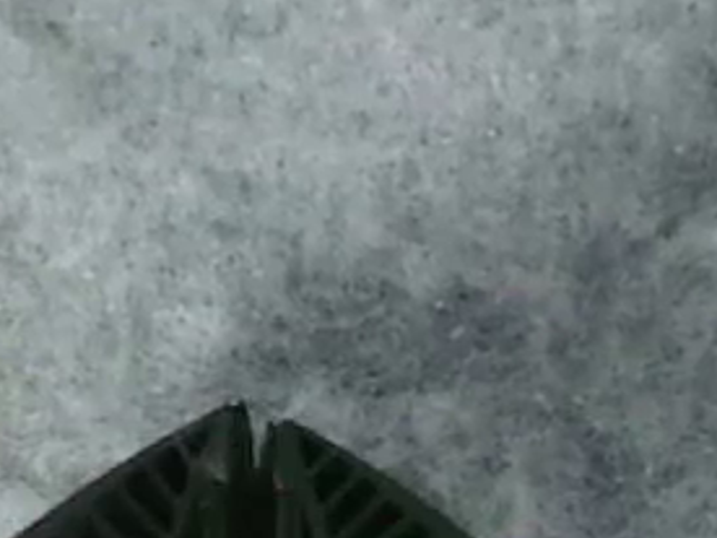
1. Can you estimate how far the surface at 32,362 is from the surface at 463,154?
5.3 cm
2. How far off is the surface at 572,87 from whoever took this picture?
12.9 cm
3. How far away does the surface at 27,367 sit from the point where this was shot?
12.9 cm
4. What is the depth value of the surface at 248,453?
12.3 cm
